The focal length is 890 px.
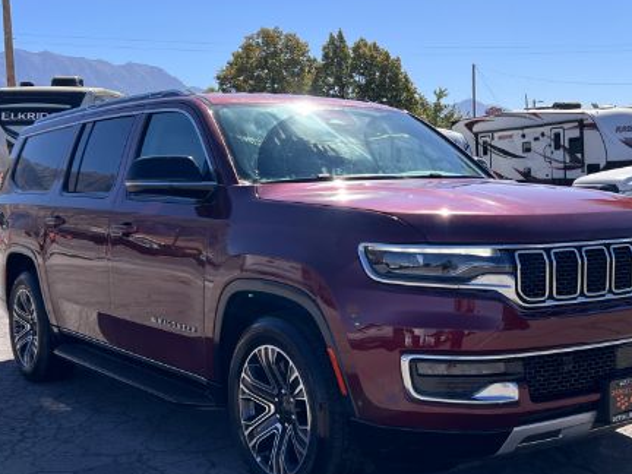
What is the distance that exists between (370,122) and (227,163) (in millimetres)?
1153

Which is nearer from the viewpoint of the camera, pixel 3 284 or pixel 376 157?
pixel 376 157

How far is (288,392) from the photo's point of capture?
397 centimetres

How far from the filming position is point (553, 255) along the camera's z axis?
3517 millimetres

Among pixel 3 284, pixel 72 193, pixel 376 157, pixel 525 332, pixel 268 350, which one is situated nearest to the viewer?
pixel 525 332

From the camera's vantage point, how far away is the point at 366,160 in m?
4.84

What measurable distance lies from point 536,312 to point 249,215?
1.44 m

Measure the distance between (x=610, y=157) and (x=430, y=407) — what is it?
18.2 metres

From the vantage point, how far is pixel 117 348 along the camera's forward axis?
5324 mm

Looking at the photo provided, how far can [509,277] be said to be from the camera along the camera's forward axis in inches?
135

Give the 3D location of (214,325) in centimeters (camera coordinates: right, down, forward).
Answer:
(-50, 43, 436)

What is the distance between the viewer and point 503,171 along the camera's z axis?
23466 millimetres

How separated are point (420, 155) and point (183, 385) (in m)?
1.88

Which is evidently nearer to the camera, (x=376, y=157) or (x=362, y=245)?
(x=362, y=245)

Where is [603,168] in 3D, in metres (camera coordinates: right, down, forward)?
(6.72, -1.59, 20.48)

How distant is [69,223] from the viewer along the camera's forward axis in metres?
5.77

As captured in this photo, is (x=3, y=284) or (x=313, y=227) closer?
(x=313, y=227)

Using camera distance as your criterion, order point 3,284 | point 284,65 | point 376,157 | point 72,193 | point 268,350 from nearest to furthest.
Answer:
1. point 268,350
2. point 376,157
3. point 72,193
4. point 3,284
5. point 284,65

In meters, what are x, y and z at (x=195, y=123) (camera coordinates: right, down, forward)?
(-0.64, -0.60, 4.76)

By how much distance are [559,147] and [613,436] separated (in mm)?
17339

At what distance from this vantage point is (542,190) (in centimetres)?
425

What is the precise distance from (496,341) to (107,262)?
2740 mm

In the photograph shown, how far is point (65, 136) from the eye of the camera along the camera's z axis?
249 inches
